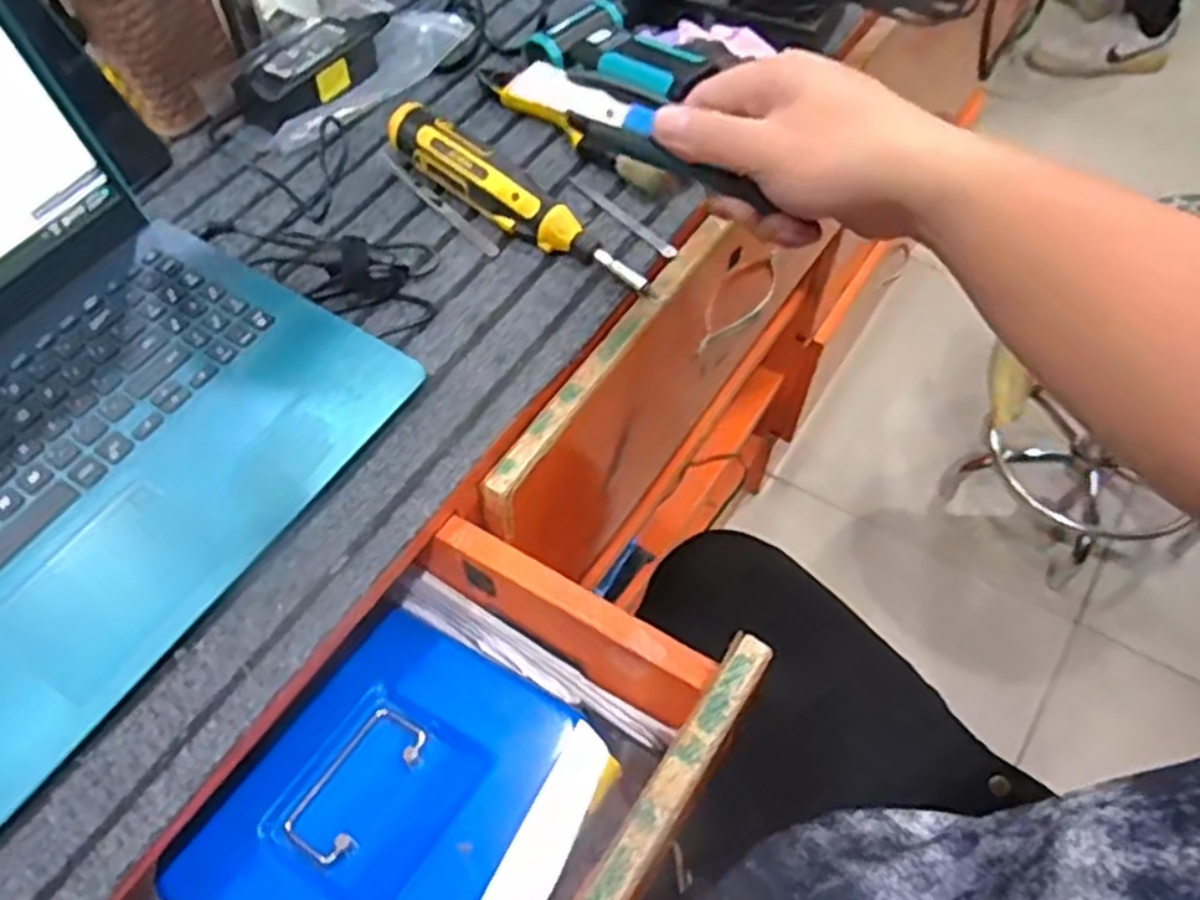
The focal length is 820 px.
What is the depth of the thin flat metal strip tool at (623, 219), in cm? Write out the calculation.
Edge pixels: (572, 178), (675, 257)
Actual size across the line of sight ≈ 8.7 cm
Size in the image = √((675 - 572)² + (257 - 178)²) = 130 px
Depth = focal length × actual size / size in the image = 820 × 8.7 / 130 = 54.9 cm
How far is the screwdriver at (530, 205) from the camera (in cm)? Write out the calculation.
Edge pixels: (390, 114), (646, 295)
Actual size across the line of sight ≈ 20.3 cm
Size in the image = √((646 - 390)² + (295 - 114)²) = 314 px
Depth = focal length × actual size / size in the image = 820 × 20.3 / 314 = 53.0 cm
